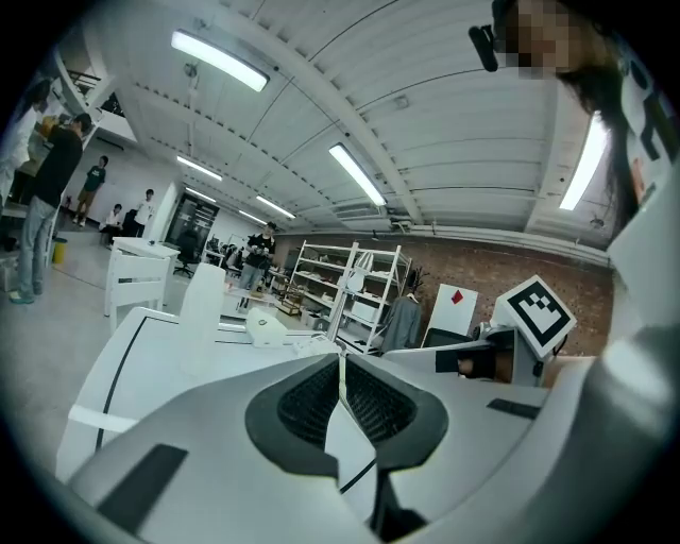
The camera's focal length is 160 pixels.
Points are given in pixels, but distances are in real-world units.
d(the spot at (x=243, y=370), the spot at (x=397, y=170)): 2.74 m
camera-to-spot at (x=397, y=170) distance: 2.10 m
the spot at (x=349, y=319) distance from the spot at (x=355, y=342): 0.87 m
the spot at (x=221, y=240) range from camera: 4.54 m
